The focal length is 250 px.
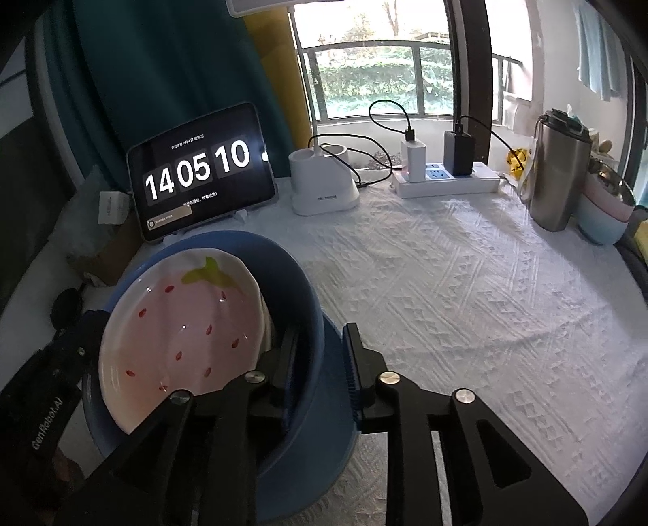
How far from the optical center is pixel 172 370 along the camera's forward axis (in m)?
0.141

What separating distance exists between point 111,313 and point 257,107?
14.11 inches

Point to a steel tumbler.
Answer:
(559,178)

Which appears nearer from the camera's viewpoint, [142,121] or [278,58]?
[278,58]

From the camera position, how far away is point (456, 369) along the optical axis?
6.62 inches

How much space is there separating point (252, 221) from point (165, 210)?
0.156 metres

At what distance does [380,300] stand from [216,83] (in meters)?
0.403

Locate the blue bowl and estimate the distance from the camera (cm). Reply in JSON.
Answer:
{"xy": [284, 263], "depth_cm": 13.3}

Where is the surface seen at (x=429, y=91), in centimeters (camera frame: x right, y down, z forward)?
(83.9, -133.3, 145.0)

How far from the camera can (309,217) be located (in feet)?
1.149

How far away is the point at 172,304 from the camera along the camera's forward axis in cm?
15.2

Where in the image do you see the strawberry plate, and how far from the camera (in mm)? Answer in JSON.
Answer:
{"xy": [182, 324], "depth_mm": 155}

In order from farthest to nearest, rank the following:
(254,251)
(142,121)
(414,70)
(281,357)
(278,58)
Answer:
(414,70) > (142,121) > (278,58) > (254,251) > (281,357)

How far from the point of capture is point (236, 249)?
0.158 m

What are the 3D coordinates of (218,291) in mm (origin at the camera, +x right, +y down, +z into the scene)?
(-67, 18, 152)

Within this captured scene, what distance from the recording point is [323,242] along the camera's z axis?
0.307 m

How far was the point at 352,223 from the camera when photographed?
32.5 centimetres

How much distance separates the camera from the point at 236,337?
15.0 centimetres

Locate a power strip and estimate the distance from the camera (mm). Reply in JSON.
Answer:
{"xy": [446, 182], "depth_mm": 331}

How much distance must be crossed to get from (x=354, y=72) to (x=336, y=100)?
10.78 inches

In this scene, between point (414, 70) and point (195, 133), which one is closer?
point (195, 133)
